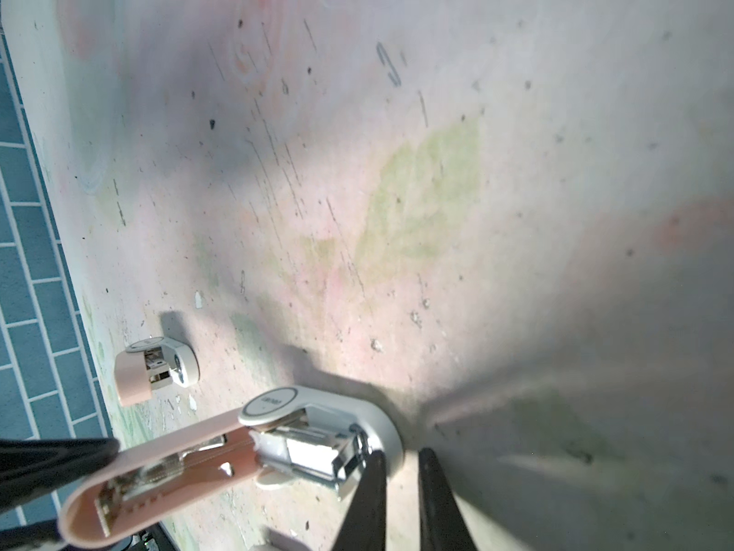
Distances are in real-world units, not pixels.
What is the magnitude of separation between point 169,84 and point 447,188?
172 millimetres

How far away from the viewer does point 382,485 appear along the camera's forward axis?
77 millimetres

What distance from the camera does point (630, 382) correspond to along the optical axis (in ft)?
0.181

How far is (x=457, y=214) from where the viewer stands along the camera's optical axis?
0.075 metres

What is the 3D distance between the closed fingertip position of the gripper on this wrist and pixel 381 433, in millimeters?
10

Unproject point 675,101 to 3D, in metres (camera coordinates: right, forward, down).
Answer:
(0.050, 0.046, -0.026)

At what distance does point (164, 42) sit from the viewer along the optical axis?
0.171 meters

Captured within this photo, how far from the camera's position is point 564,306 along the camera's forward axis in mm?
62

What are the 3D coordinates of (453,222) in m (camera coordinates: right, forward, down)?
(0.022, 0.076, -0.012)

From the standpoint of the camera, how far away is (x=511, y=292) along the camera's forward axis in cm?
6.9

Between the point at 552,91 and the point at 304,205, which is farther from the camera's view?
the point at 304,205

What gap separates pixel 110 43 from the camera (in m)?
0.224

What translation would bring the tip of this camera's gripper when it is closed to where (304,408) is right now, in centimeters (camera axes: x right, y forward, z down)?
(-3.1, 2.2, -0.9)

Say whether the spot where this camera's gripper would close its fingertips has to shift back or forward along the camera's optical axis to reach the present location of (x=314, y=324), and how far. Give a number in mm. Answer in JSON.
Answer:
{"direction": "forward", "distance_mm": 32}

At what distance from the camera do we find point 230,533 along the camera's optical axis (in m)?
0.245

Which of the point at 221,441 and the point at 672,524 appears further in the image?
the point at 221,441

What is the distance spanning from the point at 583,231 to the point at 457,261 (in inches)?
1.11

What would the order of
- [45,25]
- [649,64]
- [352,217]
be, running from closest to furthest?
[649,64]
[352,217]
[45,25]

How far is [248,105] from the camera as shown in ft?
0.424

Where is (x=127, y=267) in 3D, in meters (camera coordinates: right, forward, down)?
(-0.217, 0.308, -0.006)

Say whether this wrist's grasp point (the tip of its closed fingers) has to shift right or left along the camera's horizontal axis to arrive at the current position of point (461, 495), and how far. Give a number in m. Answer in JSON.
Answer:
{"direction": "right", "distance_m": 0.020}

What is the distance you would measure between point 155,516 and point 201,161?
141mm

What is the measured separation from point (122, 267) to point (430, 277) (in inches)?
13.42

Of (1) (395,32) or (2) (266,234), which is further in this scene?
(2) (266,234)

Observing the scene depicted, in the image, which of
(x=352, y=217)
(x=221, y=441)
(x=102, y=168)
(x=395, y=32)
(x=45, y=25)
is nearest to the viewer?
(x=395, y=32)

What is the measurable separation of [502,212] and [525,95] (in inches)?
0.86

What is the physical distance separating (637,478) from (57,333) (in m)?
0.833
